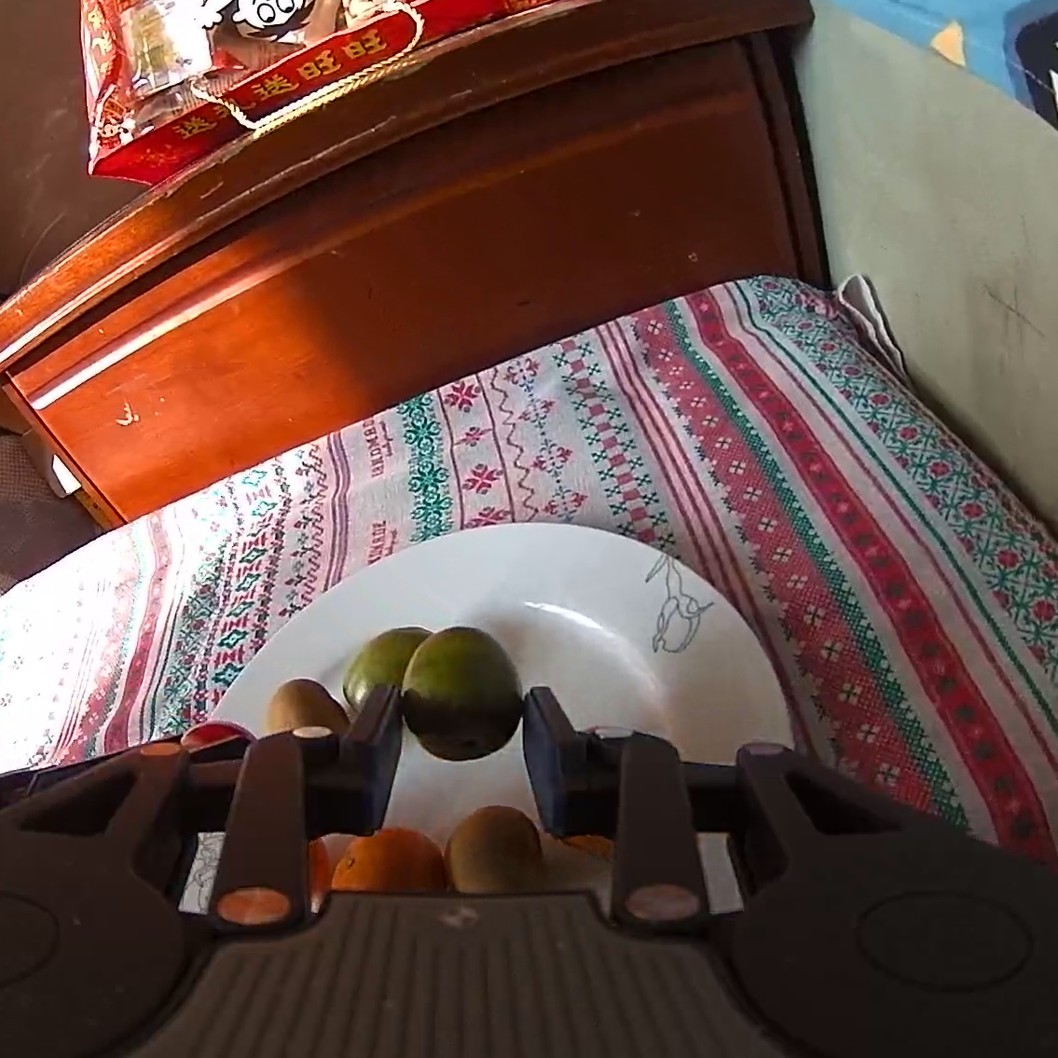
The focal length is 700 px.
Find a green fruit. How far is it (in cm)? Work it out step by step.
Position in the image: (464, 696)
Opposite edges: (462, 627), (462, 760)
Size in the image = 760 - 627 = 133 px
Physical size ~ 2.8 cm
Distance from the camera = focal length * physical size / size in the image = 700 * 2.8 / 133 = 14.7 cm
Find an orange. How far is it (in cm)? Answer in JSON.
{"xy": [391, 860], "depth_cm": 16.4}
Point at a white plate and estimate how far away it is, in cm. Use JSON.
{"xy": [604, 621], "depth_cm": 21.8}
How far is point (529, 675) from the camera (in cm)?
22.1
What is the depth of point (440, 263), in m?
0.307
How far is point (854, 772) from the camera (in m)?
0.153
